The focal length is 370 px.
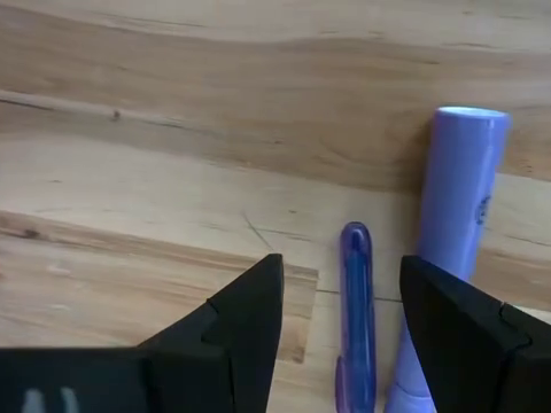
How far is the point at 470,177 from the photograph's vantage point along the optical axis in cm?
8.8

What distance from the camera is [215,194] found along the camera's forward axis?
0.123 meters

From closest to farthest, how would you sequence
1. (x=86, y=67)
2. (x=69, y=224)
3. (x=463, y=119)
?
1. (x=463, y=119)
2. (x=86, y=67)
3. (x=69, y=224)

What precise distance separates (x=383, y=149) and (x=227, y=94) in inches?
1.90

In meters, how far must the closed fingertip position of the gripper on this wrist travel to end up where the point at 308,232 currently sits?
0.021

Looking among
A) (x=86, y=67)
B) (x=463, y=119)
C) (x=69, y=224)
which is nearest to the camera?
(x=463, y=119)

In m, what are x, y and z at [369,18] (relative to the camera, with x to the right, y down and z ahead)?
(0.024, -0.049, 0.095)

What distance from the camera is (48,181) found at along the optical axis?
0.434 ft

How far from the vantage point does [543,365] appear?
0.154 ft

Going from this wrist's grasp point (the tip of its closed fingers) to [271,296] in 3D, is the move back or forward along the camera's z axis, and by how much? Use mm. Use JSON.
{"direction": "back", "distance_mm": 24}

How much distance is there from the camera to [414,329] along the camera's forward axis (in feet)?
0.292

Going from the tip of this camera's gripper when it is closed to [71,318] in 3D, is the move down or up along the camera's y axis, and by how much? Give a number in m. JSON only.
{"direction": "down", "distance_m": 0.025}

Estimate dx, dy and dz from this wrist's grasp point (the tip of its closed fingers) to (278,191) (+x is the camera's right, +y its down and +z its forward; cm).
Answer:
(-2.0, -2.5, 1.1)

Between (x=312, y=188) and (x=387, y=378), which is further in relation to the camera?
(x=387, y=378)

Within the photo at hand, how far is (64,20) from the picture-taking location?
11.0cm

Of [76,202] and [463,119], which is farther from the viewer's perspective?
[76,202]

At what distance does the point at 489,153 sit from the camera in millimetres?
86

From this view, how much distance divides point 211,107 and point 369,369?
102mm

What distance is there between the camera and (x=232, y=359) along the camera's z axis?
0.194 ft

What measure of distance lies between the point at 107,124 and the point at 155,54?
0.028 m

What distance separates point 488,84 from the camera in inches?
3.74

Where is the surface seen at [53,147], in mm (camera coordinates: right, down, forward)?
(-71, -19, 127)

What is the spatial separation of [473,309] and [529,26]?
7.3 centimetres

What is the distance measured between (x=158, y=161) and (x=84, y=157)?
0.025m

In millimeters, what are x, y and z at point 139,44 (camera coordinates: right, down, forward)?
(-38, -46, 109)

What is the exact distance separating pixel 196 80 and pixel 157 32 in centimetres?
1.6

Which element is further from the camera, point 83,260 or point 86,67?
point 83,260
